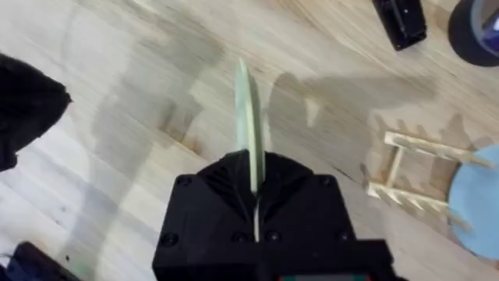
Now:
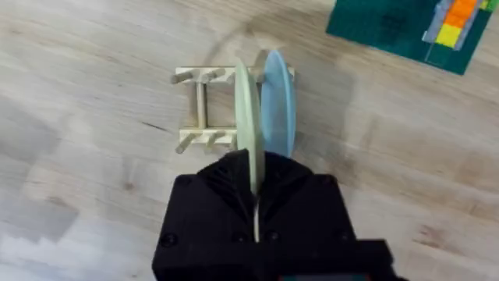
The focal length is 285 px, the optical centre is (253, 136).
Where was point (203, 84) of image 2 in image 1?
[403, 150]
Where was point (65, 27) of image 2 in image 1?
[298, 75]
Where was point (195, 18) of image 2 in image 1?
[412, 93]
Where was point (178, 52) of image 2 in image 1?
[386, 117]
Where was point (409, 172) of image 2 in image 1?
out of view
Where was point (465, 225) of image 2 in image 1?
out of view
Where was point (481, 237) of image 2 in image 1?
out of view
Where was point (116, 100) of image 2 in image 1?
[317, 142]
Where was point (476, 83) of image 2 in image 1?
out of view
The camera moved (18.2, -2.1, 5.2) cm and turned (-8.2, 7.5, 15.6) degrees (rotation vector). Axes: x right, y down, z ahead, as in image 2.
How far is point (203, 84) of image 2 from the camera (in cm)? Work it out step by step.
Match in image 1: (403, 150)
Lens distortion: small
With the camera's turn undone = (403, 150) rotated by (8.2, -7.5, -15.6) degrees = (353, 76)
Parallax in x = 353 - 203 = 150 px
Pixels from centre = 353 - 253 = 100 px
Depth = (focal length * move right - pixels from centre * move ahead) / parallax = (285 * 18.2 - 100 * 5.2) / 150 = (5187 - 520) / 150 = 4667 / 150 = 31.1 cm
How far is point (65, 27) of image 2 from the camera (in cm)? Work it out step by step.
Match in image 1: (298, 75)
Lens distortion: small
With the camera's turn undone = (298, 75) rotated by (8.2, -7.5, -15.6) degrees = (238, 27)
Parallax in x = 238 - 65 = 173 px
Pixels from centre = 238 - 253 = -15 px
Depth = (focal length * move right - pixels from centre * move ahead) / parallax = (285 * 18.2 - (-15) * 5.2) / 173 = (5187 - (-78)) / 173 = 5265 / 173 = 30.4 cm
